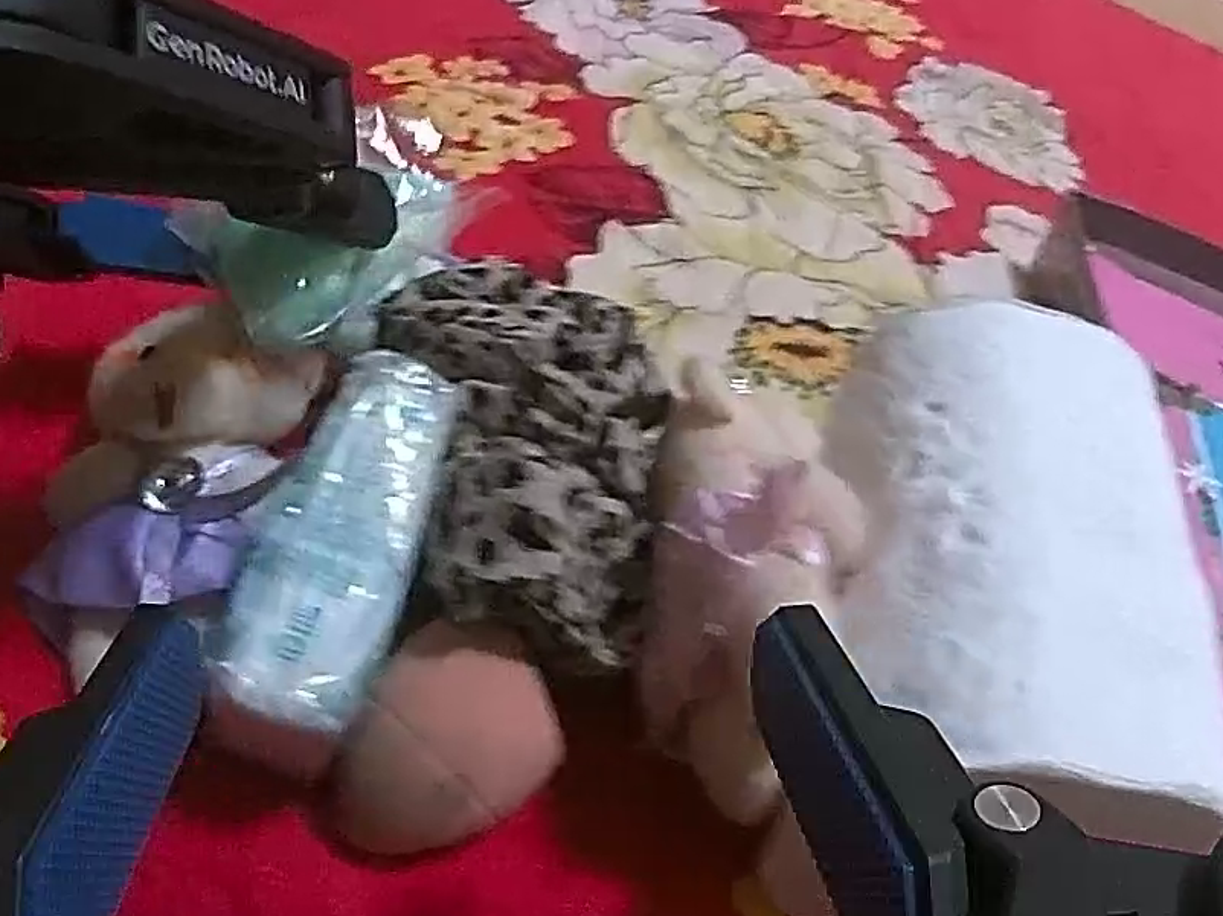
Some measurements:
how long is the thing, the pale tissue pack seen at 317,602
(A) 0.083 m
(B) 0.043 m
A
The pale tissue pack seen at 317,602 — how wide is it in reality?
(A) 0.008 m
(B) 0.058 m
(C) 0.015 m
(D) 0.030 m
D
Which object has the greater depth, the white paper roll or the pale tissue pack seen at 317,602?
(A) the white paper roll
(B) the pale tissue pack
B
